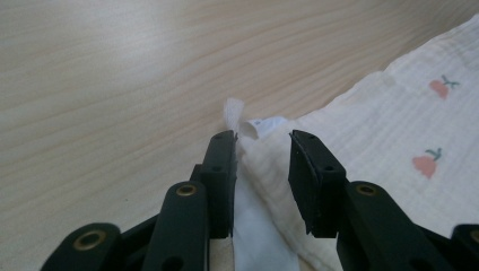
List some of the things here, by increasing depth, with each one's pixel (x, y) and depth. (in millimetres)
- white cloth: [258, 243], 106 mm
- white cloth: [409, 129], 165 mm

